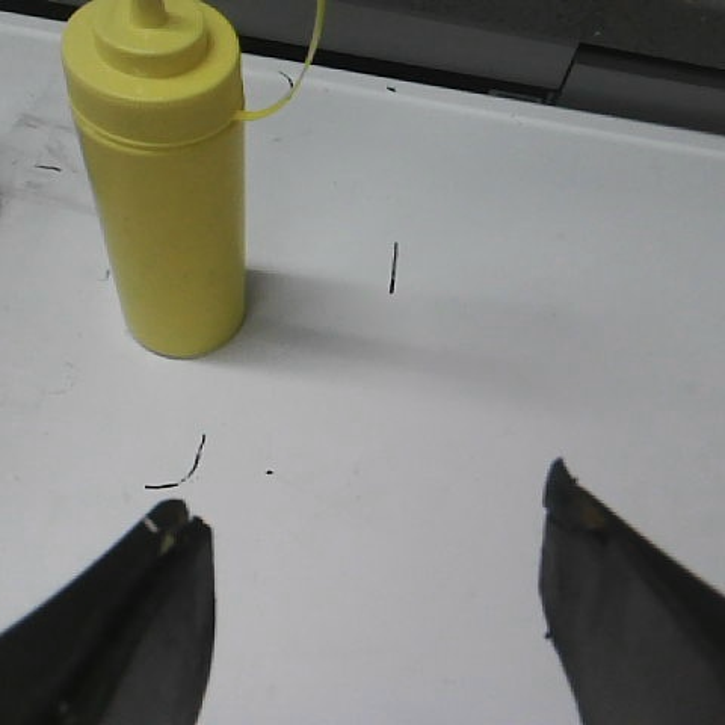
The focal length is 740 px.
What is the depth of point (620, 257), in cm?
46.1
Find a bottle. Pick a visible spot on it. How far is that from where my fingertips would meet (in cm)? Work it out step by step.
Where the fingertips would meet: pixel (377, 548), depth ≈ 11.7 cm
Bottle: pixel (153, 67), depth ≈ 24.6 cm
Forward = object depth - fingertip depth = 24.6 - 11.7 = 12.9 cm
Right of the fingertips ≈ -7.0 cm
Down from the fingertips ≈ -12.3 cm
Distance = √(forward² + right² + down²) = √(12.9² + (-7.0)² + (-12.3)²) = 19.1 cm
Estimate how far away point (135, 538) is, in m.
0.097
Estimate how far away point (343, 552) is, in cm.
34.0
